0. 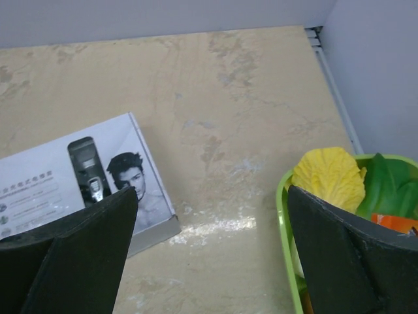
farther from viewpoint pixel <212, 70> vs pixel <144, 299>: pixel <212, 70>
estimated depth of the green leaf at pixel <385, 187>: 15in
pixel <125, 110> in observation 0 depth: 21in
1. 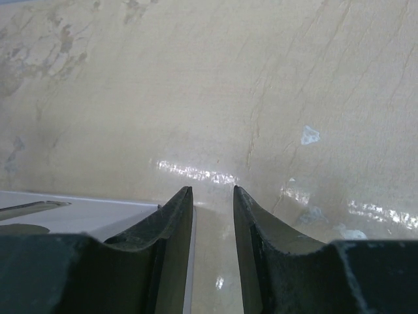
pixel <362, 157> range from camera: 8in
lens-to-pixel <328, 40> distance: 9in
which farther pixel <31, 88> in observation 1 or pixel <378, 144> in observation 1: pixel <31, 88> in observation 1
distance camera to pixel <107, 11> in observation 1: 14in
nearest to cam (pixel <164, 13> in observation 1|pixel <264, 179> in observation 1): pixel <264, 179> in observation 1
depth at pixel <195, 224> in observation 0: 18in
